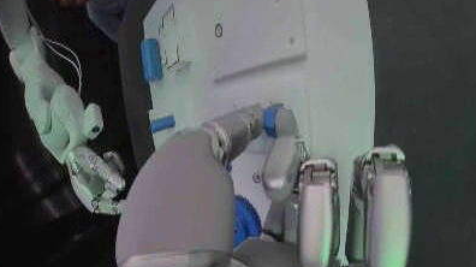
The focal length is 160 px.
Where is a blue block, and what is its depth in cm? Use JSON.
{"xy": [149, 48], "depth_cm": 21.6}
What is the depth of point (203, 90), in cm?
18.6
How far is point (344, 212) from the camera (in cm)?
12.3
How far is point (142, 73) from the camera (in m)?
0.295
